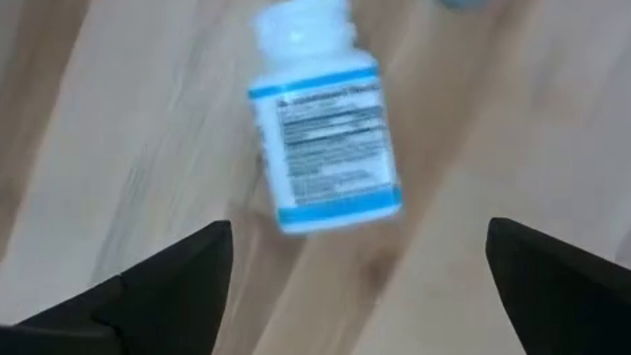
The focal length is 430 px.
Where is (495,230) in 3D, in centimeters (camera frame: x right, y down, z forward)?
(4.3, 1.3, 10.4)

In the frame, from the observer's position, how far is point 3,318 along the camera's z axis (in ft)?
0.74

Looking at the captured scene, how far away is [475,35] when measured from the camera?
183 millimetres

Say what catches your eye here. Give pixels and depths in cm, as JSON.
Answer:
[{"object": "blue-edged label", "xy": [323, 148], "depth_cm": 15.6}]

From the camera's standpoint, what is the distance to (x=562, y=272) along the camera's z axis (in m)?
0.08

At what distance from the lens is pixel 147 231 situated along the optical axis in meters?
0.21

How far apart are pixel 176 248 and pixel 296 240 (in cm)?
12.0

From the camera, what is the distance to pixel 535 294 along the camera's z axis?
8.7cm

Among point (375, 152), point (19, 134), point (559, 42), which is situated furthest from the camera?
point (19, 134)

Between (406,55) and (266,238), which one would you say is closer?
(406,55)

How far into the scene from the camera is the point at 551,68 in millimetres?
183

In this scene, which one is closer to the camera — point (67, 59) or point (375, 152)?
point (375, 152)

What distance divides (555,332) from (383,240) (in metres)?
0.12

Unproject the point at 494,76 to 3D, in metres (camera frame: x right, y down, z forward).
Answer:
(0.078, -0.044, 0.186)

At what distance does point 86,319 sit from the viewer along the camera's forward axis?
60 millimetres

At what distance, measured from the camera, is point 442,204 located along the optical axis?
0.20 meters

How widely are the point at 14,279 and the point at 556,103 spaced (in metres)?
0.27

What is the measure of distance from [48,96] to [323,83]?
0.14 m
